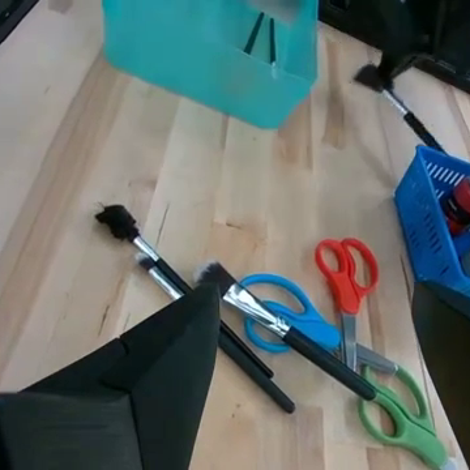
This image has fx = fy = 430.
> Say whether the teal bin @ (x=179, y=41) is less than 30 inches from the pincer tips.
yep
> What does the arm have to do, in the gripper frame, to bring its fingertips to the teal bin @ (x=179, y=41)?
left by 3.9 inches; up by 3.1 inches; forward by 11.0 inches
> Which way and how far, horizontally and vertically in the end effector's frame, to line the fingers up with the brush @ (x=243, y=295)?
left by 1.5 inches; down by 3.1 inches
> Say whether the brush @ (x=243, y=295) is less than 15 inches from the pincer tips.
yep
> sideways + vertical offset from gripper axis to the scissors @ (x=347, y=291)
right by 1.4 inches; down by 3.9 inches
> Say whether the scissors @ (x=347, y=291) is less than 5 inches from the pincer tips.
nope
